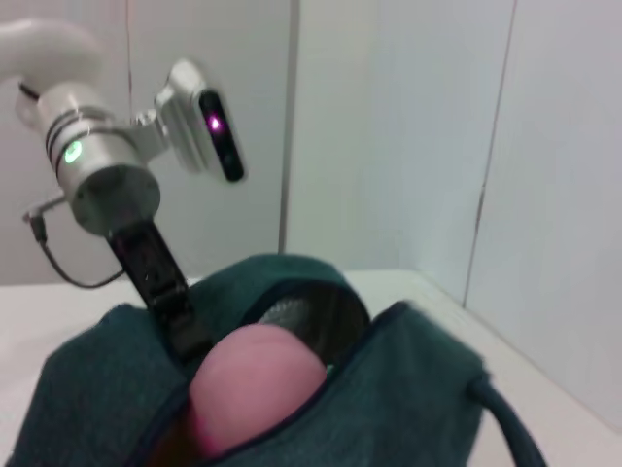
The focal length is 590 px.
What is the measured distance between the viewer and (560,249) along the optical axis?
587mm

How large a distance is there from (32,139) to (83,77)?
961 millimetres

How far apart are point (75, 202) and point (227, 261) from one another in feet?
3.57

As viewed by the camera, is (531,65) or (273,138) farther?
(273,138)

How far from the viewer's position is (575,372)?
587 mm

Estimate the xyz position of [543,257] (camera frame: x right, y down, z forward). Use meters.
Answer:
(0.232, 0.023, 0.609)

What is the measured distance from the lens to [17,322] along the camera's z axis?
660mm

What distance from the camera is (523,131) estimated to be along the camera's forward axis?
2.020 ft

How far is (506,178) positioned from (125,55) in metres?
0.90

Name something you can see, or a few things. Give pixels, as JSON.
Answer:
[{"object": "bag", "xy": [408, 390]}]

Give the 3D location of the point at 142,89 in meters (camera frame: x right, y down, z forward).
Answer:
(-0.373, -0.312, 1.263)

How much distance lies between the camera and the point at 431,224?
804 mm

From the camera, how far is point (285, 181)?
1.35 m

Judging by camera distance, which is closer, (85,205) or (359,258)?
(85,205)

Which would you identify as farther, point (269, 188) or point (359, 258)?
point (269, 188)

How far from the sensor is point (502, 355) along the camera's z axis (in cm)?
66.1

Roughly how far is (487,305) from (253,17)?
0.83 metres

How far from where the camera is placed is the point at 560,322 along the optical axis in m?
0.60
